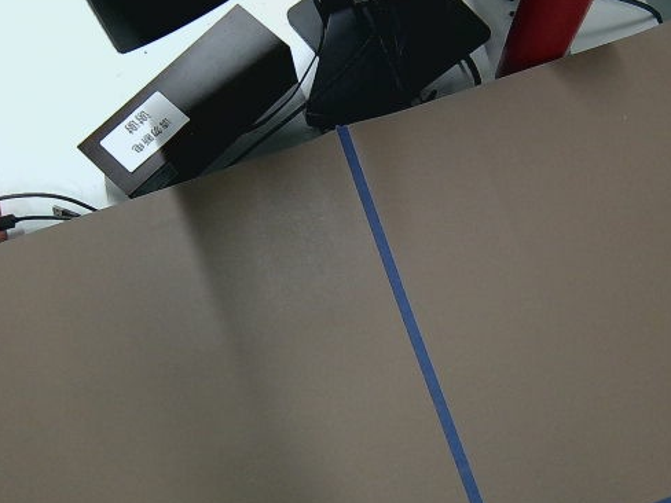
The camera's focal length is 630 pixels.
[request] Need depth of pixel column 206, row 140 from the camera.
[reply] about 67.7 centimeters
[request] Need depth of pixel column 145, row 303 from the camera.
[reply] about 56.8 centimeters
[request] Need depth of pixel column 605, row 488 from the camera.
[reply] about 50.1 centimeters
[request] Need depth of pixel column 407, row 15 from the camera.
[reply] about 69.8 centimeters
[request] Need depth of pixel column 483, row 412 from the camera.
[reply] about 52.3 centimeters
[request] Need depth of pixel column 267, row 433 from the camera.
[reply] about 53.2 centimeters
